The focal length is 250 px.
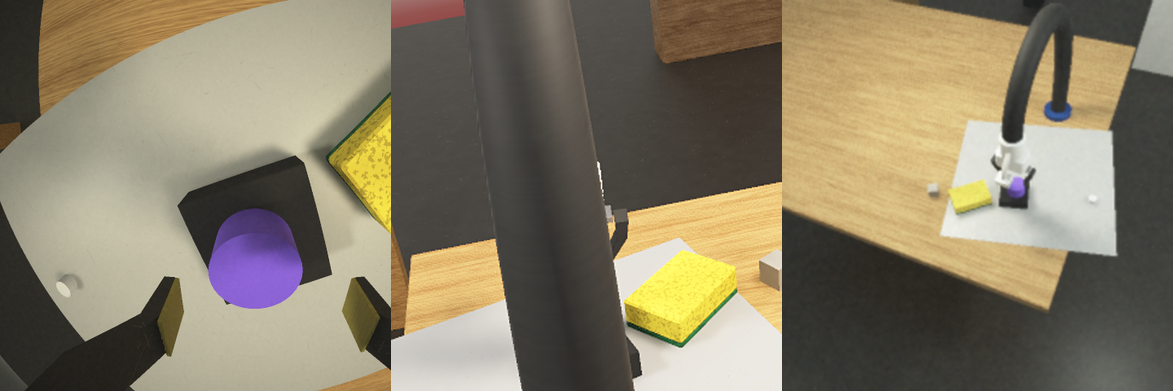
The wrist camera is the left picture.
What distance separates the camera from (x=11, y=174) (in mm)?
222

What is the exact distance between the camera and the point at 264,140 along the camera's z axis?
6.27 inches

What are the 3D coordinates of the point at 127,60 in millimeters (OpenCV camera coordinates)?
(-55, -100, 163)

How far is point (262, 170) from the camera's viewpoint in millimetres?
153

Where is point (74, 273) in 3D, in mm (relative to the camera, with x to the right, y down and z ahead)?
(-136, 83, 240)

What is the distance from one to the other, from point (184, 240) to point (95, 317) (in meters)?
0.170

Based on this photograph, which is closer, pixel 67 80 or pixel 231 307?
pixel 67 80

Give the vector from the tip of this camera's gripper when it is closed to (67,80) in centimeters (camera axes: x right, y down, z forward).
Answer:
(-14.1, -13.6, 9.3)

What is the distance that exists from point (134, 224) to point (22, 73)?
154.1 centimetres

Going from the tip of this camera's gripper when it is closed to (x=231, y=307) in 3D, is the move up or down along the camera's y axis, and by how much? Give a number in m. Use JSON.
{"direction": "down", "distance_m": 0.063}

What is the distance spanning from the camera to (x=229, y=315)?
0.213 m

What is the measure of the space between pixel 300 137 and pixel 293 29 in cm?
7.9

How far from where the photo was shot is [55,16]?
0.535ft

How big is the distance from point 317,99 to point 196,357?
28.7cm

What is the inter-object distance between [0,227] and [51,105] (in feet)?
6.451

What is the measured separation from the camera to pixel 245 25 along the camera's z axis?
0.138 m

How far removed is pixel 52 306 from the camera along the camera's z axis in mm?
1633

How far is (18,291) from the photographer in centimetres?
172.7

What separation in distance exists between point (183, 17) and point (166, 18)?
0.013m

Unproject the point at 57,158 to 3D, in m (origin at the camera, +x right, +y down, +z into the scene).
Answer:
(-0.128, -0.033, 0.201)

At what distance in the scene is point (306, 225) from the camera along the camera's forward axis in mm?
139
